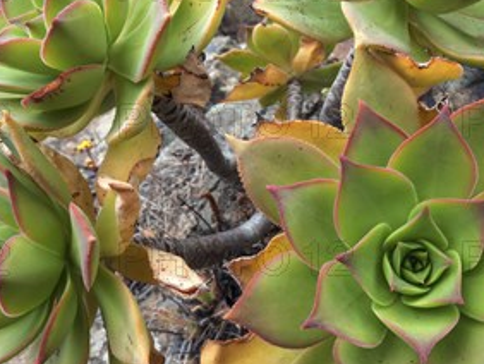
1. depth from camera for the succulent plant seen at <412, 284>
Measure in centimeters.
34 centimeters
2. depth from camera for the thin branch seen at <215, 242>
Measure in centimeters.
45 centimeters
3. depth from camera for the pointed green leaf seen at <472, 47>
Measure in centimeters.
40 centimeters
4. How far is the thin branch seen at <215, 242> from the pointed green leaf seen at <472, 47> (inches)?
7 inches
